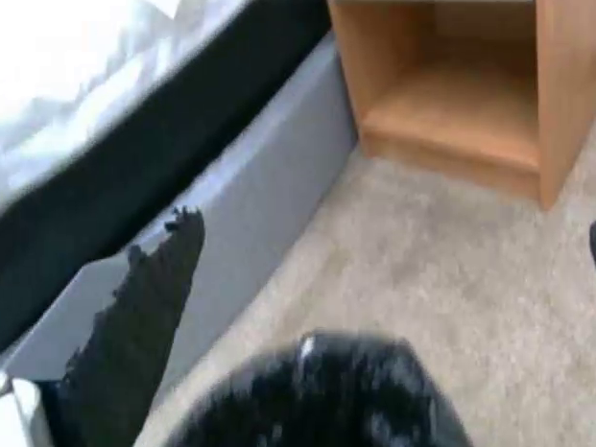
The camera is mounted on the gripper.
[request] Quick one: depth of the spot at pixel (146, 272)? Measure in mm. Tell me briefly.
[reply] Looks like 105 mm.
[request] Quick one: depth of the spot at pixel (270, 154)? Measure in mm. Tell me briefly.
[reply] Looks like 817 mm.
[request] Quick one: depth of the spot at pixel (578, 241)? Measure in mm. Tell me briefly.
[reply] Looks like 664 mm.
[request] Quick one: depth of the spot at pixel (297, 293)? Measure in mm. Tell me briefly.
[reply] Looks like 815 mm.
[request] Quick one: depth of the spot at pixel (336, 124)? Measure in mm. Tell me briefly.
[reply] Looks like 932 mm.
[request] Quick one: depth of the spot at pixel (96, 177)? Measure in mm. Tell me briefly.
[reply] Looks like 683 mm.
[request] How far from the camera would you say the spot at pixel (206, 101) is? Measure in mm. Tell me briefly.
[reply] Depth: 771 mm.
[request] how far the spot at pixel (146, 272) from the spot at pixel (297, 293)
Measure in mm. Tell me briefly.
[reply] About 716 mm.
